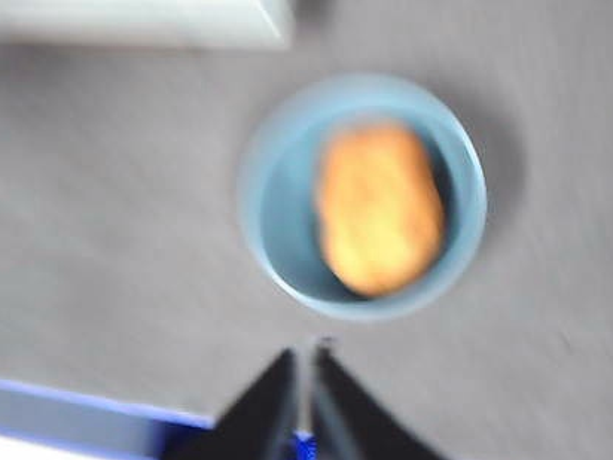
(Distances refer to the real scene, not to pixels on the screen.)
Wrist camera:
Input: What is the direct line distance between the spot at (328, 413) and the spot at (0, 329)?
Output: 15.8 inches.
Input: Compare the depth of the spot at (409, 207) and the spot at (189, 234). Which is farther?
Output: The spot at (189, 234).
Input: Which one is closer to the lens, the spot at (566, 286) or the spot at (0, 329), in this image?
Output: The spot at (566, 286).
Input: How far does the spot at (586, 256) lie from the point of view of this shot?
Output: 14.0 inches.
